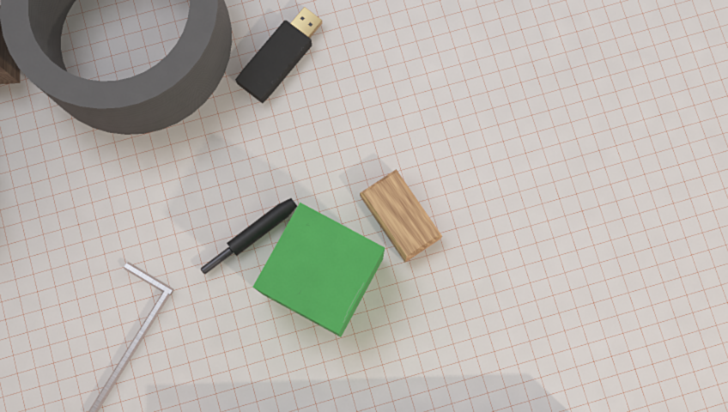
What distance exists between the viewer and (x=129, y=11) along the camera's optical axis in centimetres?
48.8

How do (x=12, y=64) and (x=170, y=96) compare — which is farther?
(x=12, y=64)

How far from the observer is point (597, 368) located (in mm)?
456

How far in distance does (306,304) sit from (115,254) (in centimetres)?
11.2

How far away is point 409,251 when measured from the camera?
1.488 feet

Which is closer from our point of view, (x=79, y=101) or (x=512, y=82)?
(x=79, y=101)

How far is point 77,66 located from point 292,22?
114 millimetres

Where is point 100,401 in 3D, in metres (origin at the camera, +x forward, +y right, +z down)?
(0.450, -0.127, 0.094)

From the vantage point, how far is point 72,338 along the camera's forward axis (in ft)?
1.504

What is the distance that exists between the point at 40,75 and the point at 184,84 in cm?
6.6

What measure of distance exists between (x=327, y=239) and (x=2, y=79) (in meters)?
0.192

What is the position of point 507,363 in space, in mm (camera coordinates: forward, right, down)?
(456, 70, 77)

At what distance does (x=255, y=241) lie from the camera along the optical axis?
462 millimetres

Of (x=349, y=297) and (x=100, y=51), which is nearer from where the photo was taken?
(x=349, y=297)

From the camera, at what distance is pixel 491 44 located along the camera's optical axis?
0.485 m

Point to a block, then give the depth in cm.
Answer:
(319, 269), 42.0 cm

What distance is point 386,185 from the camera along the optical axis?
1.506 feet

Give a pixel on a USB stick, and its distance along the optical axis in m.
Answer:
[279, 55], 0.474 m

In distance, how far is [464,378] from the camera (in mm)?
455
